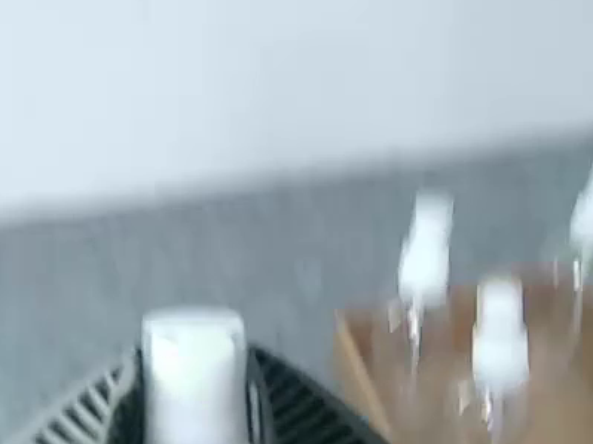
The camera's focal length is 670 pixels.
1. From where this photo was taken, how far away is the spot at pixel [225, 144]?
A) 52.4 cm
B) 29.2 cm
A)
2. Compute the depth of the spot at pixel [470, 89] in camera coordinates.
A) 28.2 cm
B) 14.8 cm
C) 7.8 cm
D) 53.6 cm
D)
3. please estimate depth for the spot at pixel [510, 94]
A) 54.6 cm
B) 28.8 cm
A)
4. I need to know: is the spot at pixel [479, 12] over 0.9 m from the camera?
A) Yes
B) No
B)
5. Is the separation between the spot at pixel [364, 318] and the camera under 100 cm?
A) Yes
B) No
A)
